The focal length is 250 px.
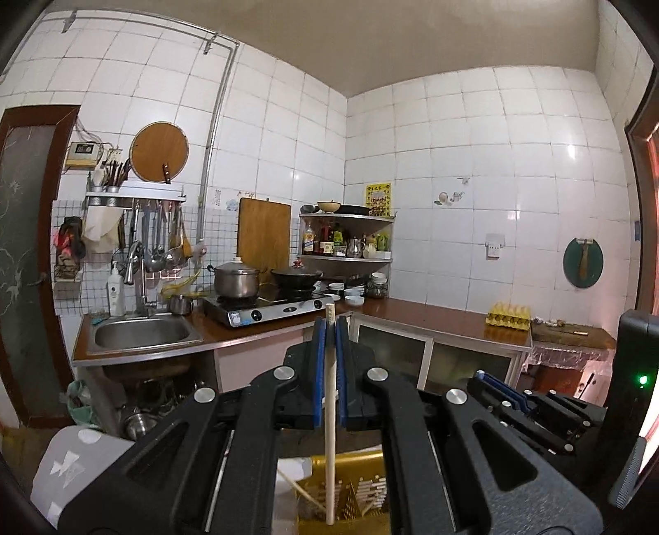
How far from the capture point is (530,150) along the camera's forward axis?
123.1 cm

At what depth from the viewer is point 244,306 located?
1.180 m

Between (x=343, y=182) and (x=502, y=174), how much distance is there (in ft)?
4.726

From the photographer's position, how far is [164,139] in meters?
1.107

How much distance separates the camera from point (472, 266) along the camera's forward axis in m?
1.602

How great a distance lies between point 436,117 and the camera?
170.1 centimetres

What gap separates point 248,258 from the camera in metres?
1.637

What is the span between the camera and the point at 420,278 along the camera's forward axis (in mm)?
1875

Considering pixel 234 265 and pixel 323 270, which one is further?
pixel 323 270

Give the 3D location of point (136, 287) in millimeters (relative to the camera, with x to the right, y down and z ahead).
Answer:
(-1044, 137, 1086)

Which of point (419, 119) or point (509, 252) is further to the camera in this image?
point (419, 119)

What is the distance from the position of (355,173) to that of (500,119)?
4.594ft

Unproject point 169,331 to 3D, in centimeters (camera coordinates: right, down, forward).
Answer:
(-71.7, 31.1, 95.1)

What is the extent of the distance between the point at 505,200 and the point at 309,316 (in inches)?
59.36

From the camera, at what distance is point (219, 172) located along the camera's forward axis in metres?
1.433

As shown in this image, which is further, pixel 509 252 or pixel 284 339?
pixel 509 252

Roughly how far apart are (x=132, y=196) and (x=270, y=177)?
0.991 meters
